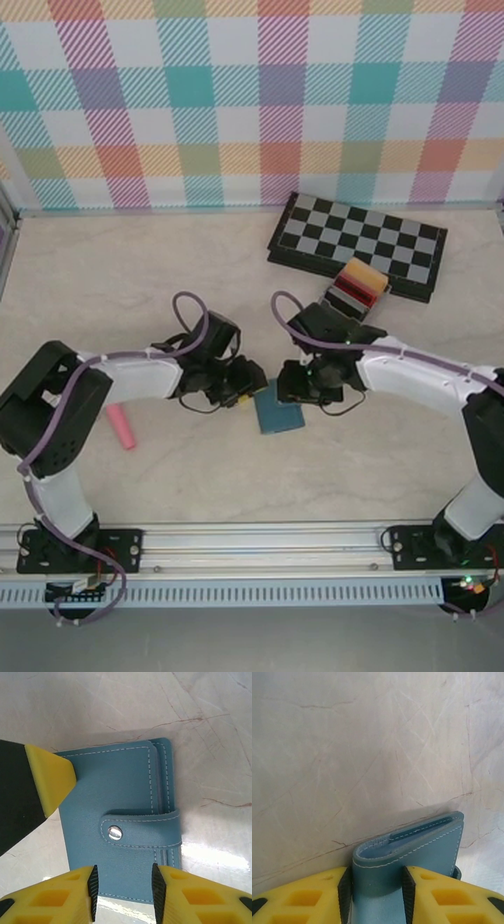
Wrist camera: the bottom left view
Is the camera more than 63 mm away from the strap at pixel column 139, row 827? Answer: Yes.
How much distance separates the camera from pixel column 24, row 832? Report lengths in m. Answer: About 0.09 m.
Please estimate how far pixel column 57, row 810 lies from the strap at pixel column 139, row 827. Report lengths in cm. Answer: About 7 cm.
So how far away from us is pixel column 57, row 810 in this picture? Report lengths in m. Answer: About 0.16 m.
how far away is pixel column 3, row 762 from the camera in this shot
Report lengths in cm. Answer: About 8 cm.
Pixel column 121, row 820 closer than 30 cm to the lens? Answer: Yes.
